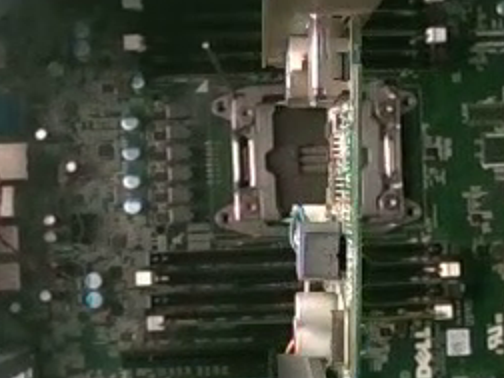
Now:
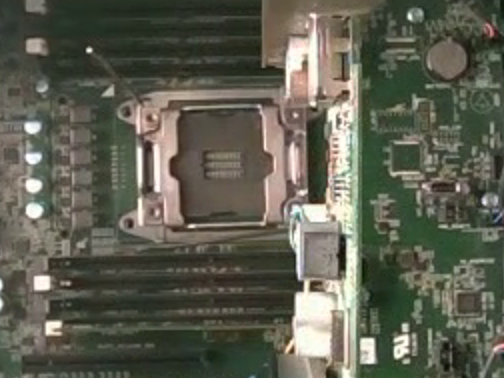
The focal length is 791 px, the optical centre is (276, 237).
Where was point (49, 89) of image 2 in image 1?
[144, 85]
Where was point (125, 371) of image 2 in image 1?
[223, 365]
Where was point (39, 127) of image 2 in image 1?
[134, 123]
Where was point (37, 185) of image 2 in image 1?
[134, 181]
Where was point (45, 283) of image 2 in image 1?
[146, 278]
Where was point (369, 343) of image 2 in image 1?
[462, 334]
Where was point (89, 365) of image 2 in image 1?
[187, 359]
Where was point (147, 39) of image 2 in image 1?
[239, 34]
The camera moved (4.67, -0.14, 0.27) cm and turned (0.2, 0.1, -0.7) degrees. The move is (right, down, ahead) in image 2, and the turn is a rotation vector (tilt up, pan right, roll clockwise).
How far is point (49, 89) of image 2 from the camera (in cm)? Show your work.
Match in image 1: (144, 85)
Lens distortion: small
With the camera's turn undone = (144, 85) rotated by (-0.2, -0.1, 0.7) degrees = (145, 86)
Shift in x = 145 - 49 = 96 px
Pixels from centre = 145 - 276 = -131 px
Depth = (focal length · move right - pixels from centre · move ahead) / shift = (791 · 4.67 - (-131) · 0.27) / 96 = (3693.97 - (-35.37)) / 96 = 3729.34 / 96 = 38.8 cm
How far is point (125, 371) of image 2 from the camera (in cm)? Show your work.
Match in image 1: (223, 365)
Lens distortion: small
With the camera's turn undone = (223, 365) rotated by (-0.2, -0.1, 0.7) degrees = (220, 367)
Shift in x = 220 - 125 = 95 px
Pixels from centre = 220 - 276 = -56 px
Depth = (focal length · move right - pixels from centre · move ahead) / shift = (791 · 4.67 - (-56) · 0.27) / 95 = (3693.97 - (-15.12)) / 95 = 3709.09 / 95 = 39.0 cm
